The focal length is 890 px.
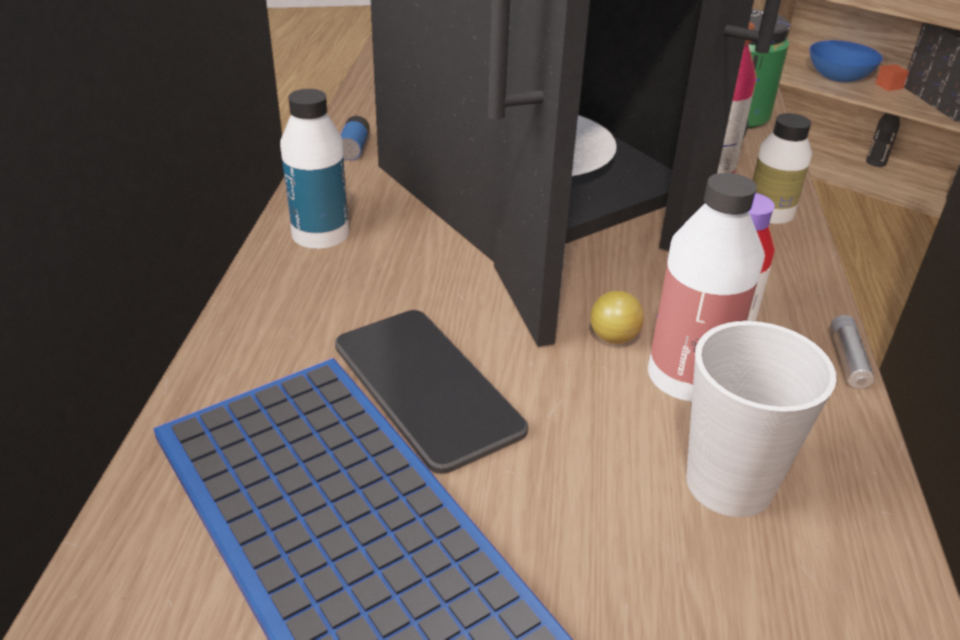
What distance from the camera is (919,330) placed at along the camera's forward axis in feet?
4.575

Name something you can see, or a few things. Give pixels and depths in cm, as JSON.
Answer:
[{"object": "battery", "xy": [354, 137], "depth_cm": 88.2}, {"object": "bottle", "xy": [706, 280], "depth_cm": 56.8}]

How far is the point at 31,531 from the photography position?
80.9 centimetres

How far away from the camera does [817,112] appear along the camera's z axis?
236.5cm

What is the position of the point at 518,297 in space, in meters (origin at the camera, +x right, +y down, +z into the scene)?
(0.030, -0.017, 0.694)

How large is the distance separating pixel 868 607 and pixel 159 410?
45.9 centimetres

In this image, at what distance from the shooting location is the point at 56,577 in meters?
0.500

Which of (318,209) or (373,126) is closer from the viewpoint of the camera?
(318,209)

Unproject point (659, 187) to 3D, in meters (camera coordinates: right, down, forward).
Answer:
(0.168, -0.124, 0.837)

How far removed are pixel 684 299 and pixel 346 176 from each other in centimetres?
40.8

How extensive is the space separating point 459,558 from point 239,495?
0.451 feet

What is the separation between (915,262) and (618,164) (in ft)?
4.417

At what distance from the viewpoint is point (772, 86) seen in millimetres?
948

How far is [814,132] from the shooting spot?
2396 mm

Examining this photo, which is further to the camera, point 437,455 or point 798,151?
point 798,151

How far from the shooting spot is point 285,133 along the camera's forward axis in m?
0.723

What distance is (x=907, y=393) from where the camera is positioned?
141.7 cm

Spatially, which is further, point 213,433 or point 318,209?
point 318,209
